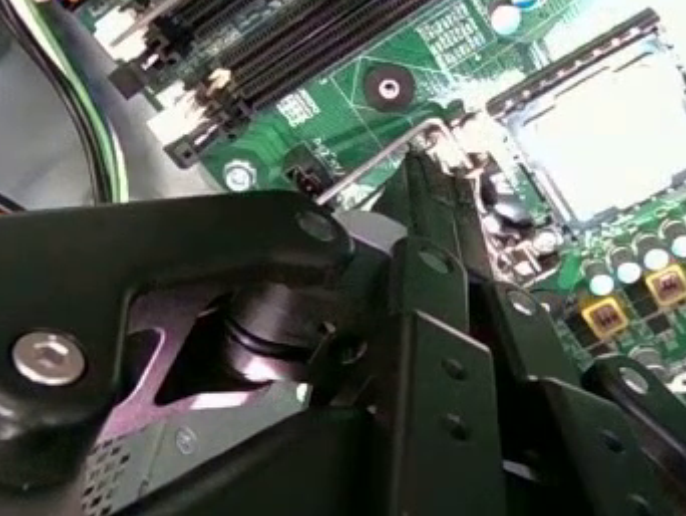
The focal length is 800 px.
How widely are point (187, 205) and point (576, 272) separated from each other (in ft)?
0.432

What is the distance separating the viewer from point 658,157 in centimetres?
18.2

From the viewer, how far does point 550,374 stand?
112 mm

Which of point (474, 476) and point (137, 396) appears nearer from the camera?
point (474, 476)

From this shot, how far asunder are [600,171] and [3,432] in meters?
0.152

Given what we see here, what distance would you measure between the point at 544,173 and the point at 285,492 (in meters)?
0.132

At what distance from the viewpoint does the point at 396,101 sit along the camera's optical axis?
0.609 feet

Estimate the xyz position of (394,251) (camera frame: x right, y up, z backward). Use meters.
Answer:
(0.008, 0.001, -0.121)

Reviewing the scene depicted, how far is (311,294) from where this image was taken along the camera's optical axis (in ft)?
0.364

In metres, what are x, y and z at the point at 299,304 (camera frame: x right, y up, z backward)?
(-0.006, -0.006, -0.111)

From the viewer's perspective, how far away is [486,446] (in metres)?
0.083

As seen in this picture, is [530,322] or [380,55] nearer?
[530,322]

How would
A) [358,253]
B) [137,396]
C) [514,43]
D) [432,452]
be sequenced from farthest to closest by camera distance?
[514,43], [358,253], [137,396], [432,452]

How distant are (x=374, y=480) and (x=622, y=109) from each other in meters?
0.129

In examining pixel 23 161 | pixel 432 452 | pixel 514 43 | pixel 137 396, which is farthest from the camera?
pixel 23 161

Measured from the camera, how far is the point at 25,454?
70 millimetres

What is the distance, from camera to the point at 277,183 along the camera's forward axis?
199 millimetres

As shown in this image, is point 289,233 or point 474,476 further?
point 289,233

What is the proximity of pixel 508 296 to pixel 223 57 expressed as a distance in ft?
0.287

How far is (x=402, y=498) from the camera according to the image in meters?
0.070

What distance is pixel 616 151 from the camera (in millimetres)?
182

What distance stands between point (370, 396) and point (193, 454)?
0.076 m

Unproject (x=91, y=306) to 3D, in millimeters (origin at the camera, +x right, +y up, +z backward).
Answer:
(-25, -5, -81)
